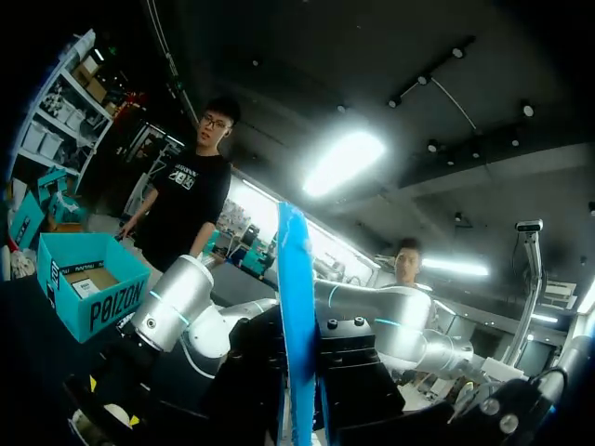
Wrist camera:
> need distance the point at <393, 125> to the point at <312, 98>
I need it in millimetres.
Approx. 1063 mm
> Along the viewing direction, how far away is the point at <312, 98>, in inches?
Approx. 84.4 in
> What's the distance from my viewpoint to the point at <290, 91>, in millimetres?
Approx. 2207 mm
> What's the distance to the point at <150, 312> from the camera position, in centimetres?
Approx. 24.8 cm
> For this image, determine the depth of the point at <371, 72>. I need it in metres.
Approx. 1.389 m
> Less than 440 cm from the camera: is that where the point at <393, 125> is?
Yes
